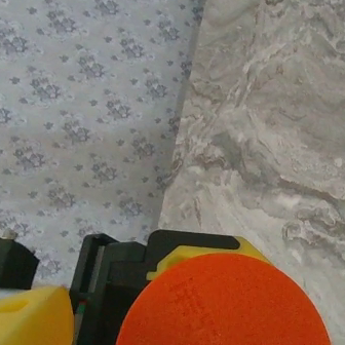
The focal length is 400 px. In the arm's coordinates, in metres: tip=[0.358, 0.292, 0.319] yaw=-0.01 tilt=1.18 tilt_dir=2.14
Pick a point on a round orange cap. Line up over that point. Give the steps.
Round orange cap: pixel (225, 332)
Going straight down, the gripper lands at: (216, 303)
Error right in the picture: about 0.007 m
Error up in the picture: about -0.006 m
Picture right, in the arm's axes = (cos(yaw), sin(yaw)) = (cos(-0.01), sin(-0.01)) = (1.000, -0.010)
Picture up, in the arm's axes = (-sin(yaw), cos(yaw)) = (0.010, 1.000)
Move = error right * picture right + error up * picture up = 0.007 * (1.000, -0.010) + (-0.006) * (0.010, 1.000) = (0.007, -0.006) m
Goal = tip + move = (0.358, 0.292) + (0.007, -0.006) = (0.365, 0.286) m
Length of the move = sqrt(0.007^2 + (-0.006)^2) = 0.009 m
Lined up before moving (within 0.02 m)? 0.009 < 0.02, so yes
